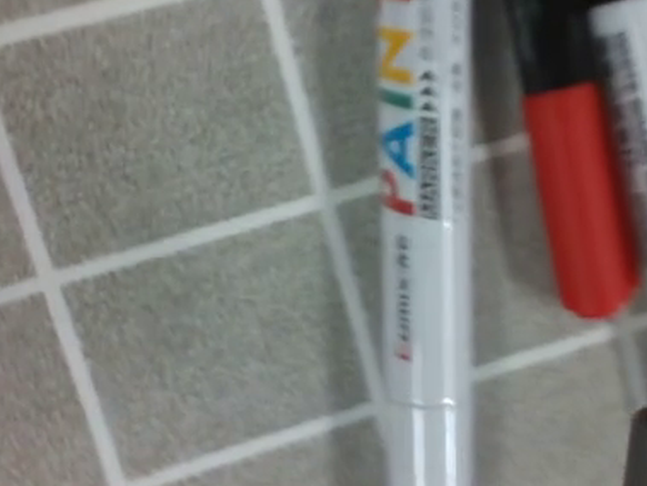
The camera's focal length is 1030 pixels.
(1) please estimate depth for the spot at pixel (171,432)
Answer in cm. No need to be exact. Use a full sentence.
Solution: The camera is separated from the spot at pixel (171,432) by 18 centimetres.
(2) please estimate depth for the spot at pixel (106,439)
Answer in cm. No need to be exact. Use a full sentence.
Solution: The camera is separated from the spot at pixel (106,439) by 17 centimetres.
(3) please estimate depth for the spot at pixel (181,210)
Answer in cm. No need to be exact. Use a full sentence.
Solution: The camera is separated from the spot at pixel (181,210) by 17 centimetres.
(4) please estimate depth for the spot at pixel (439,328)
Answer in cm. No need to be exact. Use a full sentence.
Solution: The camera is separated from the spot at pixel (439,328) by 17 centimetres.
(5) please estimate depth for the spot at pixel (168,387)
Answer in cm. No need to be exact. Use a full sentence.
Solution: The camera is separated from the spot at pixel (168,387) by 18 centimetres.
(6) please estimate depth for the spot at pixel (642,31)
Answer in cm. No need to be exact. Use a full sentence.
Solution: The camera is separated from the spot at pixel (642,31) by 17 centimetres.
